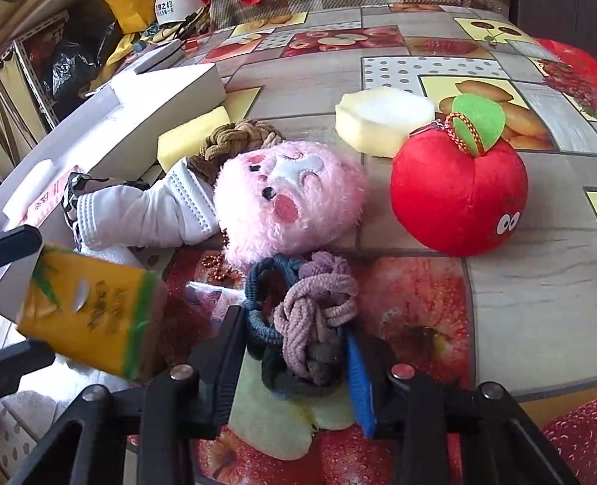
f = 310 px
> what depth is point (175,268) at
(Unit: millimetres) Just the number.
164
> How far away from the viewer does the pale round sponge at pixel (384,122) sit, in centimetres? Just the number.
16.8
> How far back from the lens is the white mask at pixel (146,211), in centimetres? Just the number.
15.2
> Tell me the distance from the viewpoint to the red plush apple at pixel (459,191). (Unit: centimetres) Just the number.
10.7
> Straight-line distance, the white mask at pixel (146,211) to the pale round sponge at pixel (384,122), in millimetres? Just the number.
145
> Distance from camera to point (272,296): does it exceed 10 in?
No.
